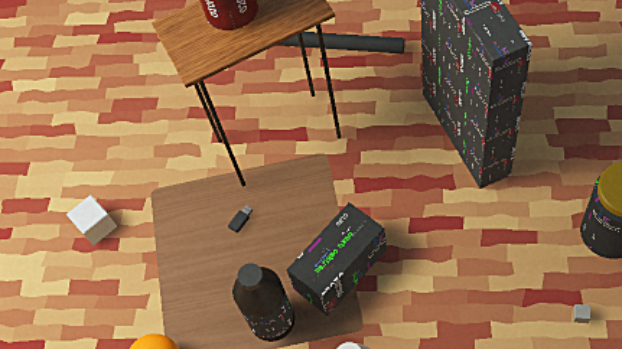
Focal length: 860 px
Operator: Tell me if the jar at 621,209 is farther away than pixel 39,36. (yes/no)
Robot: no
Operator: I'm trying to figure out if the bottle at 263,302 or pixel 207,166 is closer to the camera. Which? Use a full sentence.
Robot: Looking at the bottle at 263,302 and pixel 207,166, the camera sits closer to the bottle at 263,302.
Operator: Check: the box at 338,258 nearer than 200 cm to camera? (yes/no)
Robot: yes
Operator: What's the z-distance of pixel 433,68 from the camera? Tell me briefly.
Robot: Looking through the camera, pixel 433,68 is about 119.6 cm away.
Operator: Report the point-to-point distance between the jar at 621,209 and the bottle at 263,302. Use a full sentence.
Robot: Measured point to point, the jar at 621,209 and the bottle at 263,302 are 44.8 cm apart.
